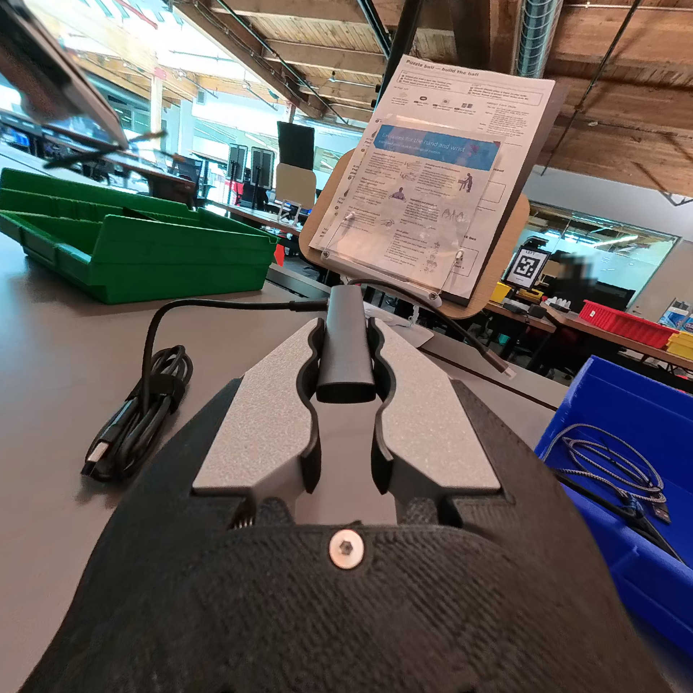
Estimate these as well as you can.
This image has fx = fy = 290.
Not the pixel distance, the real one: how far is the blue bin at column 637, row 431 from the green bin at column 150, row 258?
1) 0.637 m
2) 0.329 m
1
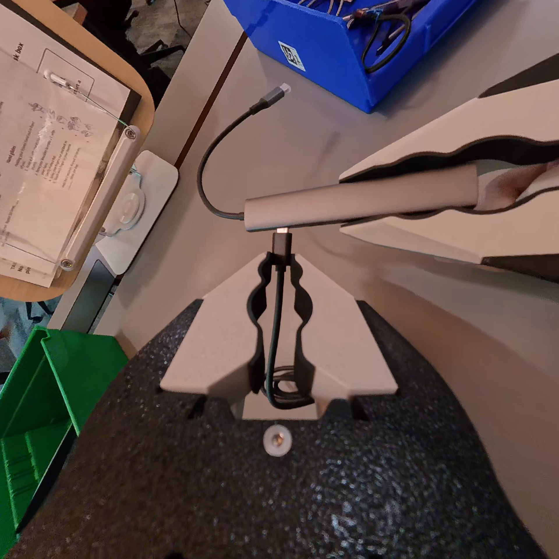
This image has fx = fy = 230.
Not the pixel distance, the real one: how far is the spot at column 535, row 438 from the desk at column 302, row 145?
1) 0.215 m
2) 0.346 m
2
